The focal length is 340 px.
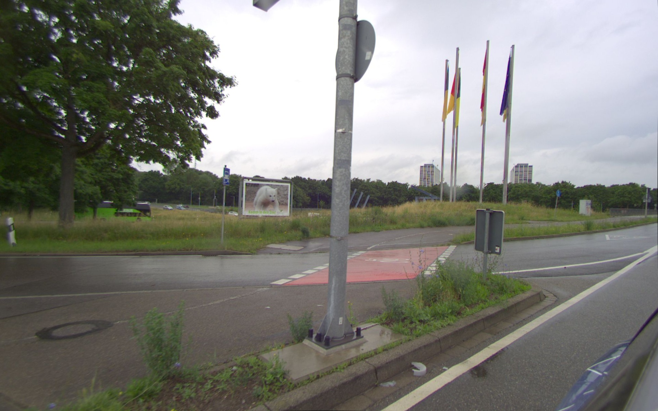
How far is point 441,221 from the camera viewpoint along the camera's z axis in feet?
70.8

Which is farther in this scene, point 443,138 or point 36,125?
point 443,138

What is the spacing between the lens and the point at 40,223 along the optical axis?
48.8 ft

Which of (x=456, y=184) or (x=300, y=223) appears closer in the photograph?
(x=300, y=223)

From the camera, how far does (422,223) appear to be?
20.8 metres

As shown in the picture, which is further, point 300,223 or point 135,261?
point 300,223

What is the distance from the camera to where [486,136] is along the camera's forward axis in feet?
155

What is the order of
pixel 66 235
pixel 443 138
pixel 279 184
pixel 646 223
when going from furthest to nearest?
pixel 279 184
pixel 443 138
pixel 646 223
pixel 66 235

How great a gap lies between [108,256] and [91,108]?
4815mm

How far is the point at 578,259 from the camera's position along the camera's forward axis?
9.79 m

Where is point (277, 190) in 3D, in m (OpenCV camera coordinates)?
(-7.42, -1.68, 53.31)

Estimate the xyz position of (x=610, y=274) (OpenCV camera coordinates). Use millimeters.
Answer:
(6422, 1566, 7642)

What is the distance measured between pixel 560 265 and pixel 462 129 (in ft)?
124

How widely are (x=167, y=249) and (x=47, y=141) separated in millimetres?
11374

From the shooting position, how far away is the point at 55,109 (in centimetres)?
1892

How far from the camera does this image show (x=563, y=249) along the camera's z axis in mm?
12355

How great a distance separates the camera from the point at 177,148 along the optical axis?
15.0 metres

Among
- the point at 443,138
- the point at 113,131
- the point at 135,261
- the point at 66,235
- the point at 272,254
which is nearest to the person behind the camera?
the point at 135,261

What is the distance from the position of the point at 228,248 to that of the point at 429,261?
6.89 metres

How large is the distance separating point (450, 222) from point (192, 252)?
16629 mm

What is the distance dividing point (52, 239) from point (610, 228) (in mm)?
31857

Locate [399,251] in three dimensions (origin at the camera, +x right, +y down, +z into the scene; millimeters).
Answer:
(2770, 1784, 12653)

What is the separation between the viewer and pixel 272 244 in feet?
46.4
